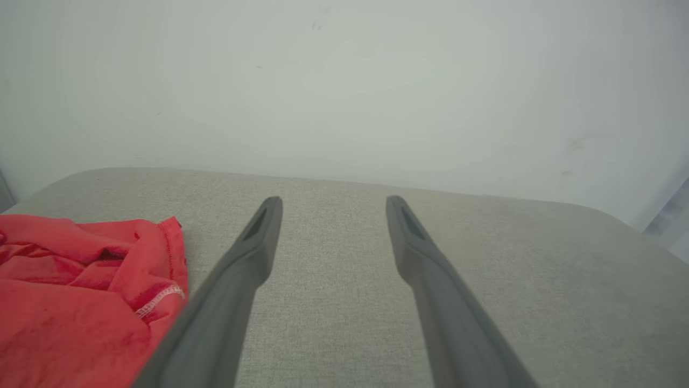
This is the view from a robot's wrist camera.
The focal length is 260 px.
Is the surface at (209, 317) more remote from the camera than the surface at (253, 48)?
no
I'd like the distance from the camera to the surface at (72, 141).
55.3 cm
Which is nearer in depth, the surface at (567, 15) or the surface at (261, 242)?
the surface at (261, 242)
Of the two, the surface at (363, 101) and the surface at (542, 220), which is closest to the camera?
the surface at (542, 220)
How far are the surface at (253, 48) and the surface at (363, 101) from each other?
24.2 cm
